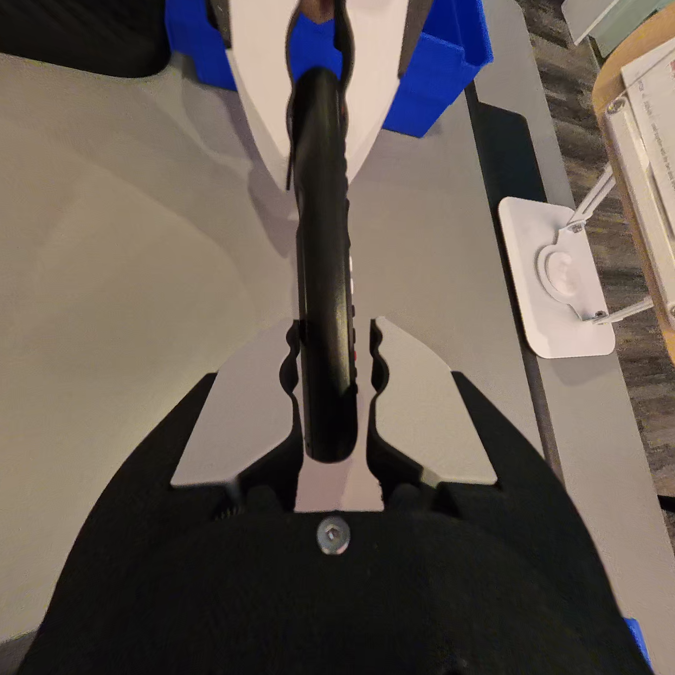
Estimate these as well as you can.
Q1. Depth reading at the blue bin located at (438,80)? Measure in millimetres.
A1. 291

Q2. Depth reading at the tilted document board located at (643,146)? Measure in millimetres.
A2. 243

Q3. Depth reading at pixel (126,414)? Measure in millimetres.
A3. 211

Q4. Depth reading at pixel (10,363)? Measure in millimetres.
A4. 197

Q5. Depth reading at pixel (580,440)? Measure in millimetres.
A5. 343

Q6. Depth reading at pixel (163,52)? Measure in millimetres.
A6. 272

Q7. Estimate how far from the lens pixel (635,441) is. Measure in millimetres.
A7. 372

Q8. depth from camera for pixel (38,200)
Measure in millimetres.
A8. 222

